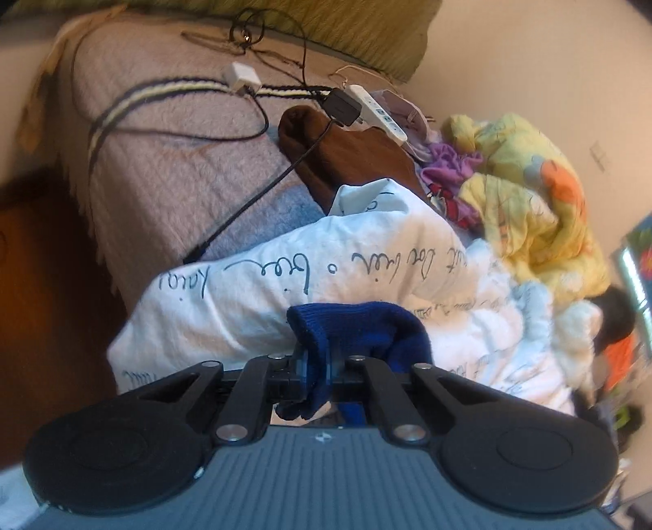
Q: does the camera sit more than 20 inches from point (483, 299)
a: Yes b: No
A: b
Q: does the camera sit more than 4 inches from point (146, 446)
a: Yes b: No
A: b
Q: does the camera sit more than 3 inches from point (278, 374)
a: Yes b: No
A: a
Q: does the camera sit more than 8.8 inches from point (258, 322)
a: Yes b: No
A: b
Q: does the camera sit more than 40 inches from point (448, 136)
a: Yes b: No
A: b
